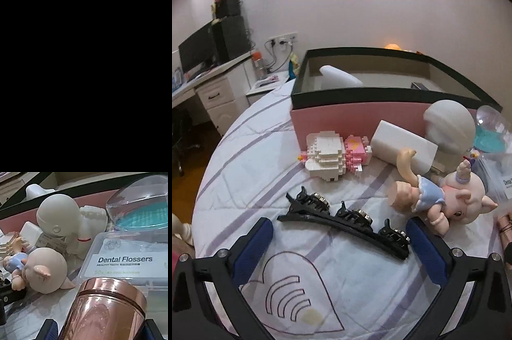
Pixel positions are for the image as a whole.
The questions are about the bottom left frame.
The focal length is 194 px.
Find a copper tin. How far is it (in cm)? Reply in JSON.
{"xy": [101, 327], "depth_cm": 9.3}
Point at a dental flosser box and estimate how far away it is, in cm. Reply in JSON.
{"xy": [149, 261], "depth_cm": 12.4}
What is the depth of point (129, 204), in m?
0.171
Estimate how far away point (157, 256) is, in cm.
12.5
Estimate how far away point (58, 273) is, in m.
0.155
